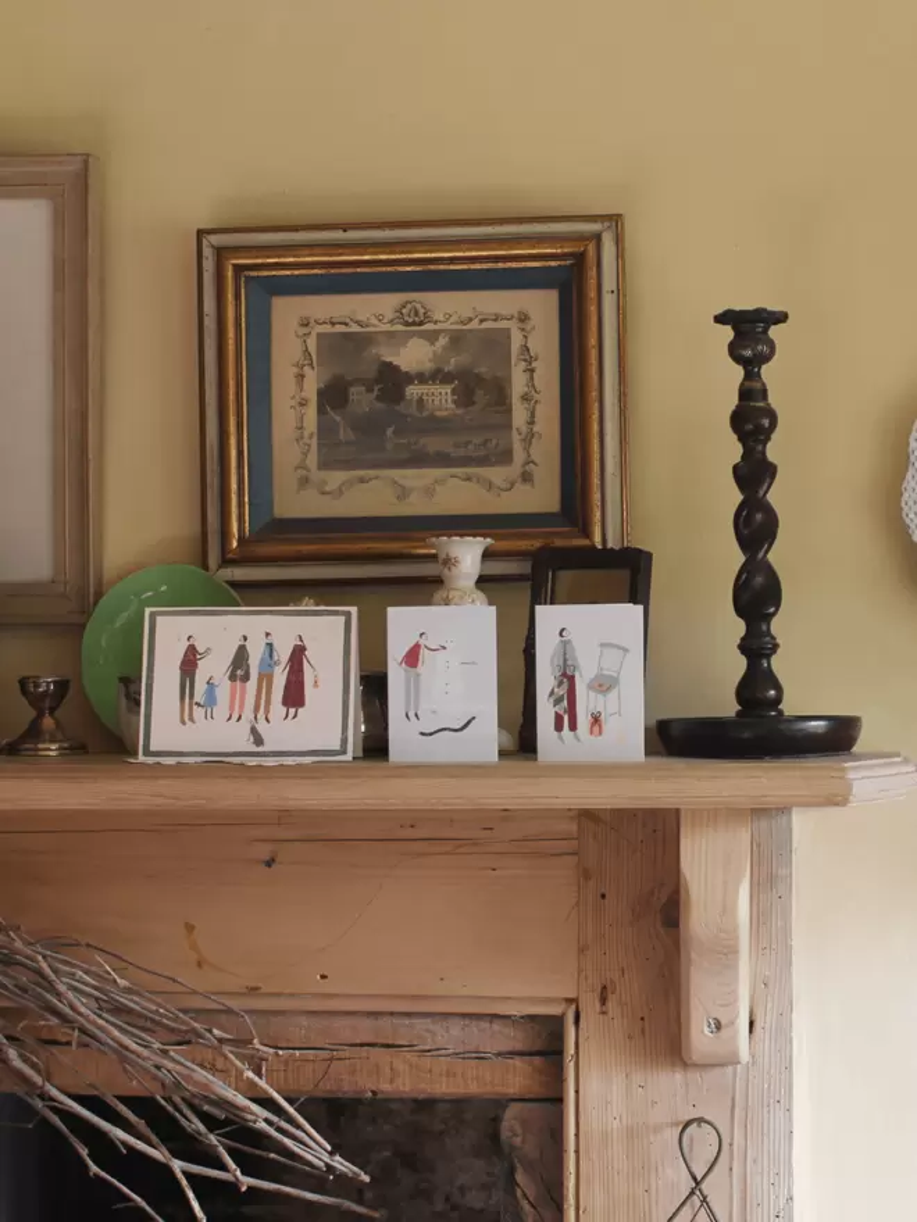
### Find the distance between the spot at (300,510) and the camera.
Options: 4.41m | 0.51m | 2.15m | 1.05m
2.15m

### Depth reading at the card with snowman seen at (442,685)?
Options: 1.89m | 15.05m | 7.53m | 3.77m
1.89m

### Give an estimate of the distance between the black turned candlestick seen at (756,586) and the card with snowman seen at (442,685).
Options: 0.33m | 0.53m | 0.20m | 0.12m
0.33m

### Report the depth value at the card with chair illustration seen at (589,682).
Options: 0.94m | 1.88m
1.88m

### So how far away from us is the black turned candlestick in this picture?
Options: 1.94m | 0.49m | 0.98m
1.94m

### How far is the black round tray from where the picture was taken?
Options: 0.86m | 0.18m | 1.87m | 0.39m
1.87m

### Say the depth of the spot at (681,647).
Options: 4.24m | 2.11m | 2.99m | 6.02m
2.11m

### Which of the spot at (211,113) and the spot at (735,782) is at the greater distance from the camera?
Options: the spot at (211,113) | the spot at (735,782)
the spot at (211,113)

